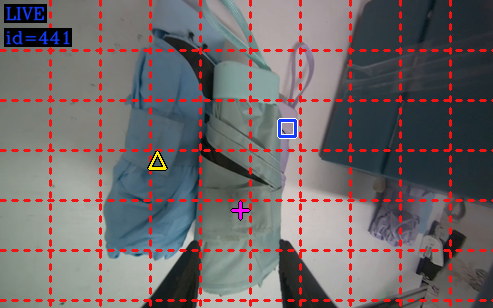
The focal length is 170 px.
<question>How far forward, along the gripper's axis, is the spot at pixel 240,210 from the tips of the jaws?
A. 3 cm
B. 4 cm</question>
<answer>A.</answer>
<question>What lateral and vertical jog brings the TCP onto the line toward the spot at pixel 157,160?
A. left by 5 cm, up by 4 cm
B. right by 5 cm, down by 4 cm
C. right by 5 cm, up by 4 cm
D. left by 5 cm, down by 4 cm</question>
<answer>A.</answer>
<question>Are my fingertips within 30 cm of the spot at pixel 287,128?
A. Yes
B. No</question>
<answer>A.</answer>
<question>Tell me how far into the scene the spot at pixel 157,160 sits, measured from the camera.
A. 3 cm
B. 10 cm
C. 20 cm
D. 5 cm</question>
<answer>B.</answer>
